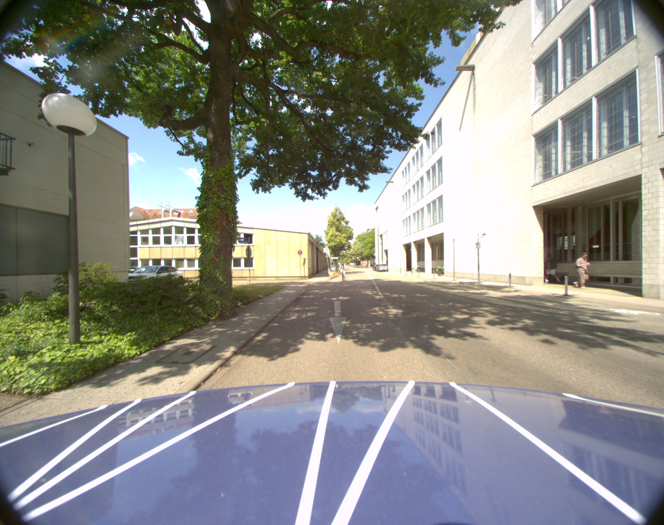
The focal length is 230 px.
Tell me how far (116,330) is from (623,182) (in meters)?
17.9

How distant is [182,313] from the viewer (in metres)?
5.36

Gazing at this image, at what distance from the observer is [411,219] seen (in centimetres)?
3734

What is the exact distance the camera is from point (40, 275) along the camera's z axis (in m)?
8.32

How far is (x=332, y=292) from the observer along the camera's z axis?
499 inches

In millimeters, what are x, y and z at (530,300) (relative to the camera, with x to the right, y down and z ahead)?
(7885, 1406, 9335)

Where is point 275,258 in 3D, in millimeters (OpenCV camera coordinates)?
(-6009, -738, 24348)

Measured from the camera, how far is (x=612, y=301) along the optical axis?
28.7 ft

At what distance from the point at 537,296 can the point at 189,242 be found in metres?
30.2

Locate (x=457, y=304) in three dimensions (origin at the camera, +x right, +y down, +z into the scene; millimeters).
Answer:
(4484, 1407, 8441)

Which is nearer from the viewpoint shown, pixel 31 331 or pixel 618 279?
pixel 31 331

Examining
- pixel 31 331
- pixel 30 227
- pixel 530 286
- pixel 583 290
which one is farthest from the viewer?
pixel 530 286

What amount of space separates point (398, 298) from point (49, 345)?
980cm

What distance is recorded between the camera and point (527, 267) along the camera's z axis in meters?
14.2

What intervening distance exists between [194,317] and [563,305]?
11.8 m

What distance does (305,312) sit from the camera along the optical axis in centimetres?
800

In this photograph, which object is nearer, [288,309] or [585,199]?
[288,309]

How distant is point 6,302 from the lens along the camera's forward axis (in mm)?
6726

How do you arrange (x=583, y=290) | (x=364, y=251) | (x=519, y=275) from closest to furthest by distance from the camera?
(x=583, y=290)
(x=519, y=275)
(x=364, y=251)

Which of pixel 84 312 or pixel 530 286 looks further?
pixel 530 286

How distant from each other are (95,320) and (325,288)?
12.2 meters

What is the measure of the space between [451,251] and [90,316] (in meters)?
25.4

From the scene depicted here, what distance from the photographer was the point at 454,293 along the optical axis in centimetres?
1121
